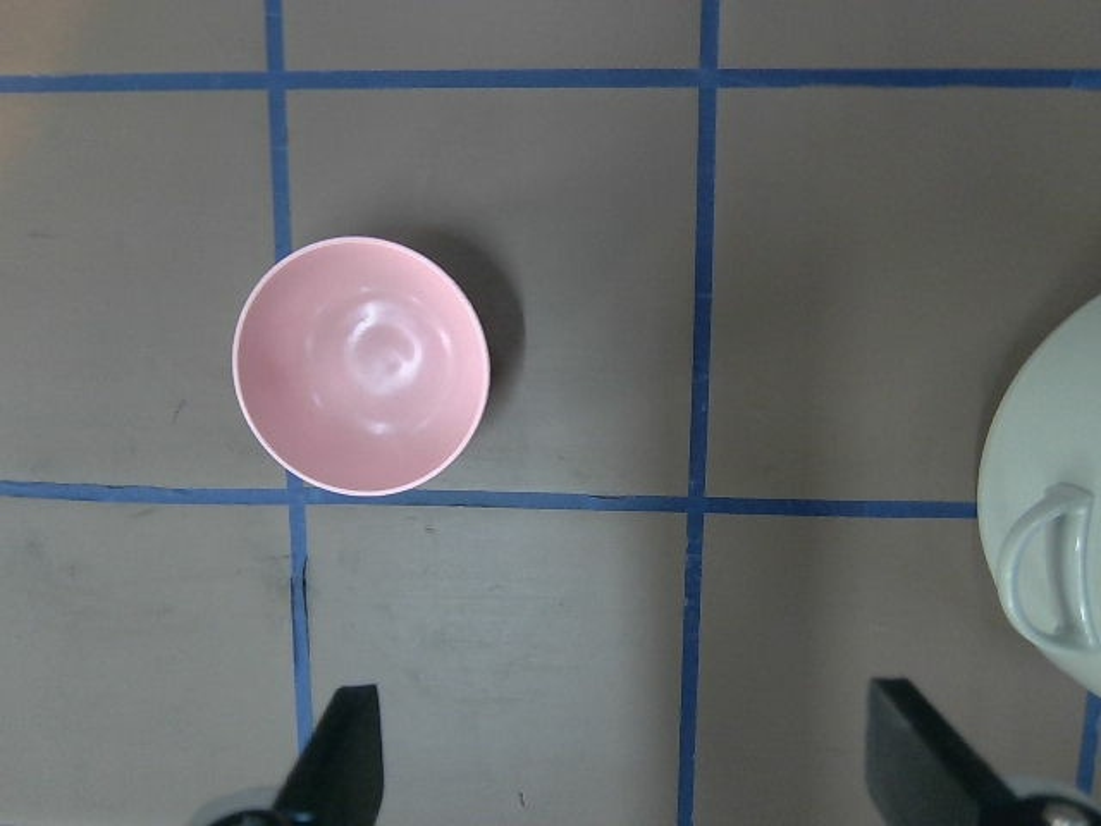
Prompt: Determine the physical width of the small pink bowl. A rough figure will do. Reply in plain English.
Response: About 136 millimeters, judging by the image.

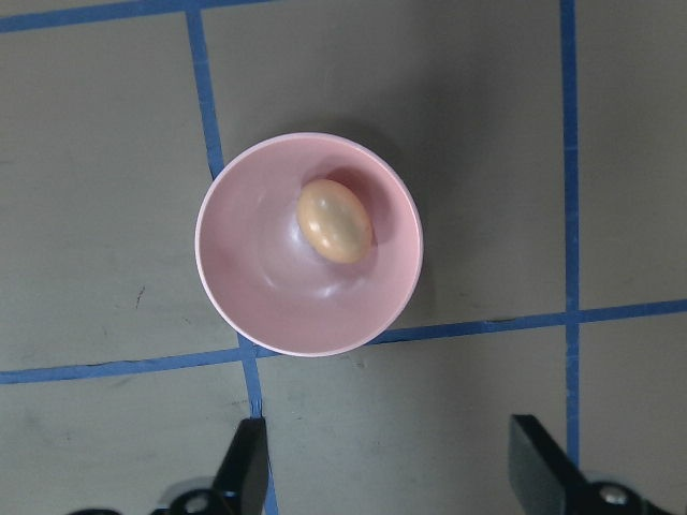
Prompt: Determine the physical width of the tan egg. A rough figure will do. Reply in plain English.
Response: About 41 millimeters, judging by the image.

